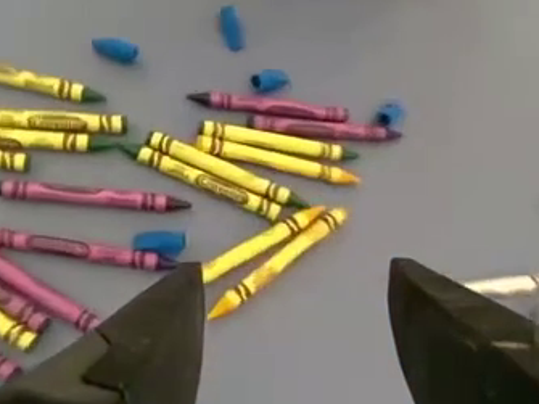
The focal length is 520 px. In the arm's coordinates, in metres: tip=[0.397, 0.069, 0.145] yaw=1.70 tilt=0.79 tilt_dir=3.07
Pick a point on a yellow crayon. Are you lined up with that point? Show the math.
Yellow crayon: pixel (330, 221)
Going straight down, the gripper lands at: (207, 368)
Error right in the picture ≈ 0.061 m
Error up in the picture ≈ 0.076 m
Picture right, in the arm's axes = (cos(yaw), sin(yaw)) = (cos(1.70), sin(1.70)) = (-0.129, 0.992)
Picture up, in the arm's axes = (-sin(yaw), cos(yaw)) = (-0.992, -0.129)
Move = error right * picture right + error up * picture up = 0.061 * (-0.129, 0.992) + 0.076 * (-0.992, -0.129) = (-0.083, 0.051) m
Goal = tip + move = (0.397, 0.069) + (-0.083, 0.051) = (0.314, 0.120) m
Length of the move = sqrt((-0.083)^2 + 0.051^2) = 0.097 m
Lined up (within 0.02 m)? 0.097 >= 0.02, so no
